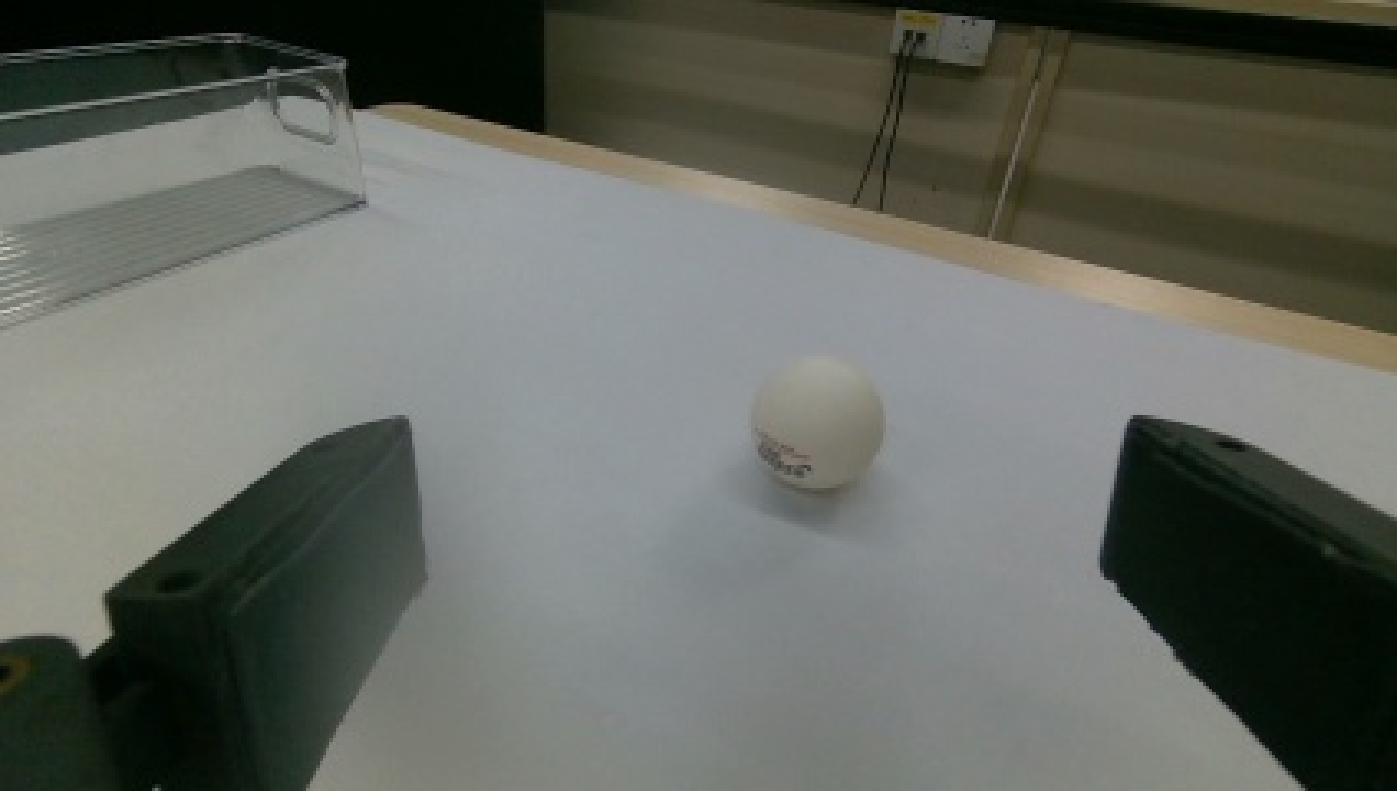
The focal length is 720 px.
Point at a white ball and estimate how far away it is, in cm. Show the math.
Position in the image: (818, 407)
Edges: (752, 423), (884, 423)
Apparent span = 884 - 752 = 132 px
Physical span ~ 3.8 cm
Distance from the camera = focal length * physical span / apparent span = 720 * 3.8 / 132 = 20.7 cm
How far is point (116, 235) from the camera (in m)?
0.289
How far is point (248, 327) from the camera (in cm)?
28.1
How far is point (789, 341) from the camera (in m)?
0.298
